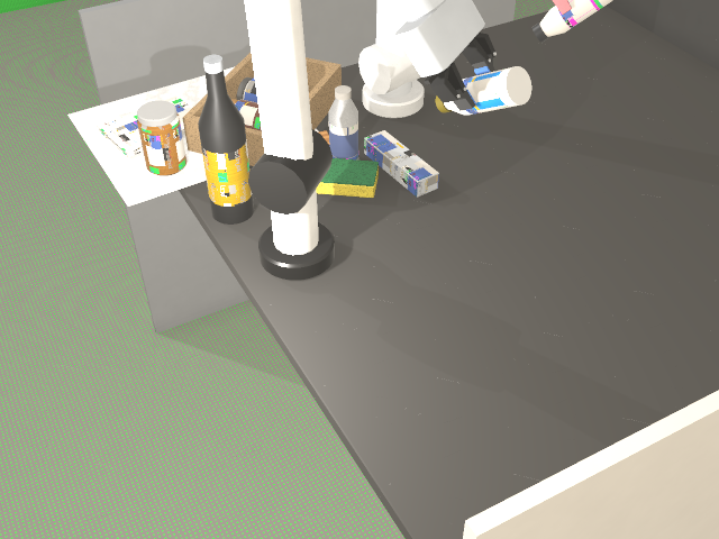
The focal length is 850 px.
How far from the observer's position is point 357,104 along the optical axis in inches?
70.84

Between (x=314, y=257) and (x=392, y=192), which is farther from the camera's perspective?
(x=392, y=192)

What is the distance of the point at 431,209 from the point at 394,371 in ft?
1.281

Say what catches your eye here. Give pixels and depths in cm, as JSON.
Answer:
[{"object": "box", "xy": [401, 163], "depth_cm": 157.7}, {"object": "bottle", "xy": [493, 91], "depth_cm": 107.1}]

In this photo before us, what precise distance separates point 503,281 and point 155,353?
1426 millimetres

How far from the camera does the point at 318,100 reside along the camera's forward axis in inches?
67.20

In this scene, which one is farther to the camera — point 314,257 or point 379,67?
point 379,67

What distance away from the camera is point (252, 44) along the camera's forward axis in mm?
1161

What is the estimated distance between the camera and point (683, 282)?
1.389 meters

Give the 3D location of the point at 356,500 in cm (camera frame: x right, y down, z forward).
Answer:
(-0.7, 58.1, 215.0)

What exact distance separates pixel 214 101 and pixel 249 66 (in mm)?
463

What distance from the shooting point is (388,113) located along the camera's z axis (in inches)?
68.88

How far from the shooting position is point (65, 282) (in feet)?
9.036

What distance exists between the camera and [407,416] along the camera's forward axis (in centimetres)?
119.0

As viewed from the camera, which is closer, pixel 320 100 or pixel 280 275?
pixel 280 275

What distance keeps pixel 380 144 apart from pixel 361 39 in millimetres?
782

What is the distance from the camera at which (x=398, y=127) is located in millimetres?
1734

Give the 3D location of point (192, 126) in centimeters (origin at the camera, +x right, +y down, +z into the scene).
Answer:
(-31.8, -27.3, 162.8)
